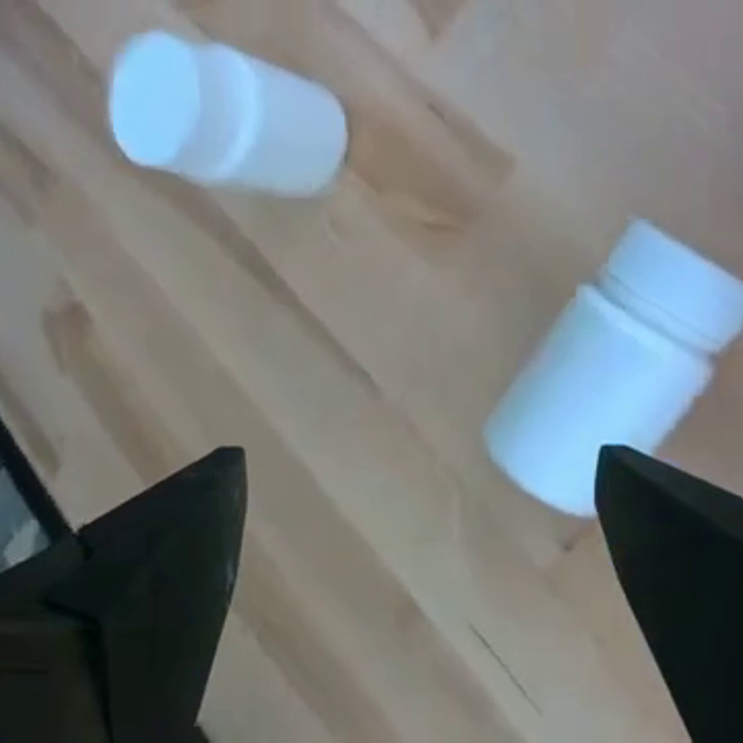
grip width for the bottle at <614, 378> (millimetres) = 37
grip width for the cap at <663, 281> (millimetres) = 18
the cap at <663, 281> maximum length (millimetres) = 34
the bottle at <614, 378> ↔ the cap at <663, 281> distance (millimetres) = 25
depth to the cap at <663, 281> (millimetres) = 153
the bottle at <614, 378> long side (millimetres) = 69
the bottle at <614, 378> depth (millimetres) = 159
